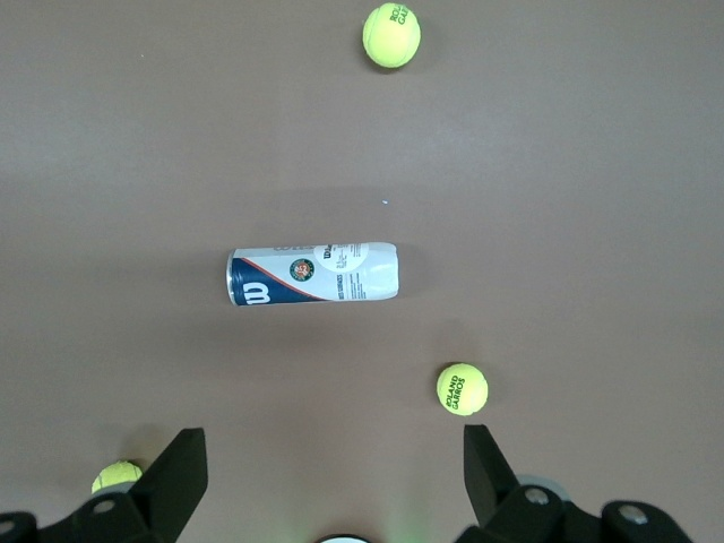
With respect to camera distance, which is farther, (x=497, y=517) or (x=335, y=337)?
(x=335, y=337)

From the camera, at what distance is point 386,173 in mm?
584

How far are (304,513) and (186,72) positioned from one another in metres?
0.659

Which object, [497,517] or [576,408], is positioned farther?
[576,408]

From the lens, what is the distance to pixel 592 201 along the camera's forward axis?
0.585 meters

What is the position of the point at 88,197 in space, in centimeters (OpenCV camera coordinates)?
(-37.8, -10.4, 59.4)

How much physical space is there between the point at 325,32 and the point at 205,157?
0.225 meters

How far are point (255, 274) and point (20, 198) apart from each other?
1.176 ft

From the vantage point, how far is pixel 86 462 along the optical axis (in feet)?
2.192

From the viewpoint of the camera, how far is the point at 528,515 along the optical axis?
3.83 inches

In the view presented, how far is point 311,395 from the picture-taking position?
0.642 meters

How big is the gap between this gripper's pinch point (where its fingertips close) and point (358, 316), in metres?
0.456

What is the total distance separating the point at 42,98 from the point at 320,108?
1.205 feet

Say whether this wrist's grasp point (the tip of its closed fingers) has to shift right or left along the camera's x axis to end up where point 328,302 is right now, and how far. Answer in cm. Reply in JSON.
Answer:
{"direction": "left", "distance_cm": 4.0}

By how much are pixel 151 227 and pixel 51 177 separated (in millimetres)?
148

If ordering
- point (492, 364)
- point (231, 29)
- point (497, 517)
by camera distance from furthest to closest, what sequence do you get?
point (492, 364), point (231, 29), point (497, 517)

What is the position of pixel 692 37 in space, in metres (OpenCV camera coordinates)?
(0.413, -0.296, 0.547)

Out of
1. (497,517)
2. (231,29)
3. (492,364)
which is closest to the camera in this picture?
(497,517)

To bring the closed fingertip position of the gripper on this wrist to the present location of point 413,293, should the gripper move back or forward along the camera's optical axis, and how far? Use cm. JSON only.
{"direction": "forward", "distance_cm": 44.9}

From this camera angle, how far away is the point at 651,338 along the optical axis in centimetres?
61.9

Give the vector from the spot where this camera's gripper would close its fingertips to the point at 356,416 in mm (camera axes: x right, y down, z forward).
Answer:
(-1, 153, 483)

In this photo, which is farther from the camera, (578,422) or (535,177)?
(578,422)

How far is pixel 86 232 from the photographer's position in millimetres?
603

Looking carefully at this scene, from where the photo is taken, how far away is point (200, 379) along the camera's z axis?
640 millimetres

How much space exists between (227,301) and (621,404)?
1.938 ft

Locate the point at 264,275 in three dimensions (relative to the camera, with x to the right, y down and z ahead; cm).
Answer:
(-12.3, 0.3, 53.7)

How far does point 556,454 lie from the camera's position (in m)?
0.653
